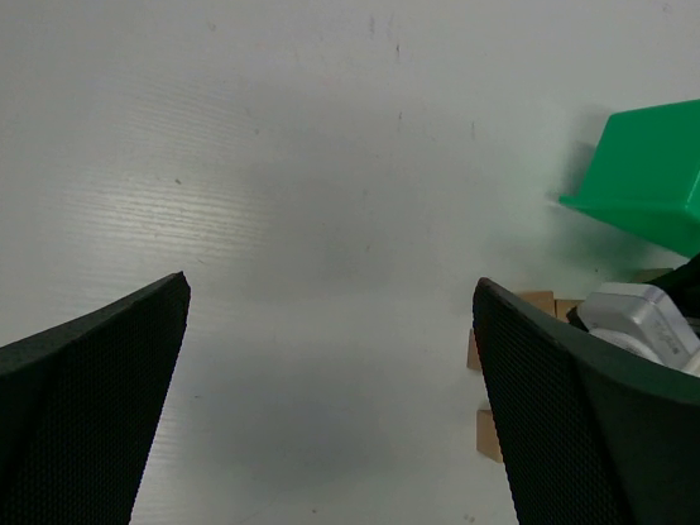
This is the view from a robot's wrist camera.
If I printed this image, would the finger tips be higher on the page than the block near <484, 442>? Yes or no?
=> Yes.
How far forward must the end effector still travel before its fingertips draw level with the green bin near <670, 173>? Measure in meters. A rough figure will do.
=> 0.14m.
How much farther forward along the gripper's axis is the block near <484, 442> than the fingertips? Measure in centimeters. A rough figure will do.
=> 3cm.
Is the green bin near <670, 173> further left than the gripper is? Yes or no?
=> No.
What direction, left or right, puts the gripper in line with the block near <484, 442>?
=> Right.
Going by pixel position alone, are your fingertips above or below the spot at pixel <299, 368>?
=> Above.
